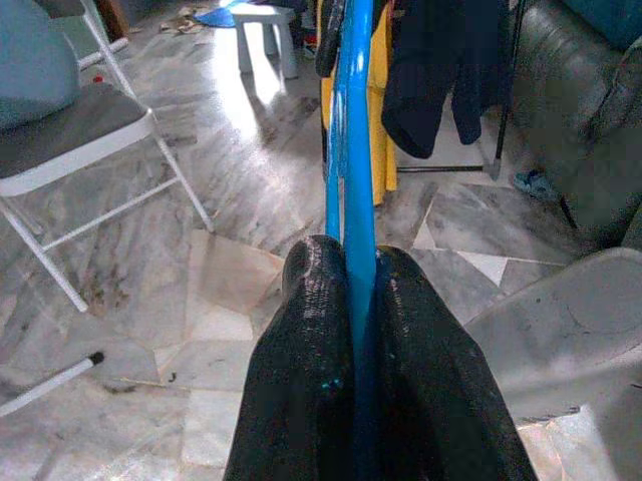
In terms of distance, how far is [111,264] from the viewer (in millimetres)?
1162

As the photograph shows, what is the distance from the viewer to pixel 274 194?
4.453ft

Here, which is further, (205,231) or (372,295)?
(205,231)

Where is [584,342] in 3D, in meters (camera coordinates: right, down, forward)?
(0.179, 0.069, 0.275)

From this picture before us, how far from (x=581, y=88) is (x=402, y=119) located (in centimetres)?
54.4

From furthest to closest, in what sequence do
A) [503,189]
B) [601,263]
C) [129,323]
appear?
[503,189] > [129,323] > [601,263]

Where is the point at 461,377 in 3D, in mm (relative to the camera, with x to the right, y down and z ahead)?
(21, 20, 60)

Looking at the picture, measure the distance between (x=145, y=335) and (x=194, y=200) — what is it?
41.3 centimetres

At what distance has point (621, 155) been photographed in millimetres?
909

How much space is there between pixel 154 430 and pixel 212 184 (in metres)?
0.816

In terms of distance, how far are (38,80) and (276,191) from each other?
0.694 metres

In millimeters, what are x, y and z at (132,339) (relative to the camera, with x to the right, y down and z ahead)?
(-463, 240, 987)

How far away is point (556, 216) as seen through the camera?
1203 mm

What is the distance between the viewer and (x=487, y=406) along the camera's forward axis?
5.7cm

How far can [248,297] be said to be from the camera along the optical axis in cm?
106.3

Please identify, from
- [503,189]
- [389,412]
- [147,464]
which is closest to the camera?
[389,412]

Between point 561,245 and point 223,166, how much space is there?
112.5 cm

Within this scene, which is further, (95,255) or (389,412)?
(95,255)

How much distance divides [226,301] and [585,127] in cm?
103.5

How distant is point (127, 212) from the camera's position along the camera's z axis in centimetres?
131.2

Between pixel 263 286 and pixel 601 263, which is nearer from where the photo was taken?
pixel 601 263

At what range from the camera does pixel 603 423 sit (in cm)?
81.4

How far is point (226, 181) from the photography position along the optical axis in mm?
1416
